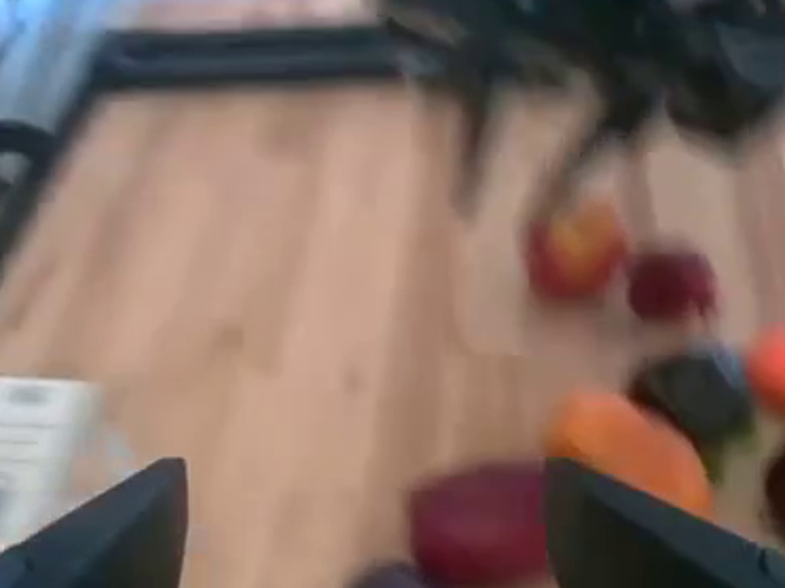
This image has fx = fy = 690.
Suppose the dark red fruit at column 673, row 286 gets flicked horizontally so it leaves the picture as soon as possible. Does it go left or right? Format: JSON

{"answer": "right"}

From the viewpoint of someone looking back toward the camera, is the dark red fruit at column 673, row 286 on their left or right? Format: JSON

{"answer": "left"}

